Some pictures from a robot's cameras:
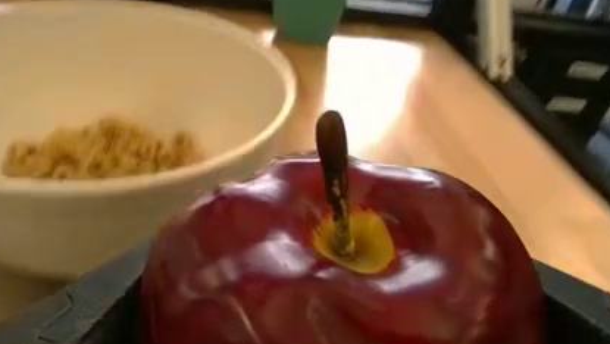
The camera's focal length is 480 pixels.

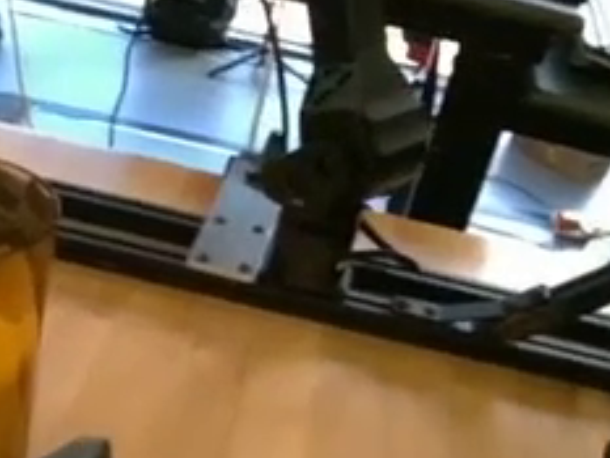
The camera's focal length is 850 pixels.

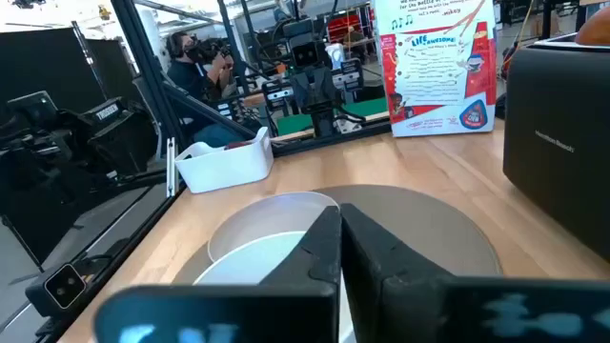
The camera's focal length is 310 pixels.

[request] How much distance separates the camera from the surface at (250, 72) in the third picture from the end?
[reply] 215 mm.
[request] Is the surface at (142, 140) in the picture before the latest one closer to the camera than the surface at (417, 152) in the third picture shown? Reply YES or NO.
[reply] NO.
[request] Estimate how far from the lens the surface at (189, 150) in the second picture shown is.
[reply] 2632 mm.
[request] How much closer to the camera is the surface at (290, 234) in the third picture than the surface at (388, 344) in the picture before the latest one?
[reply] 331 mm.
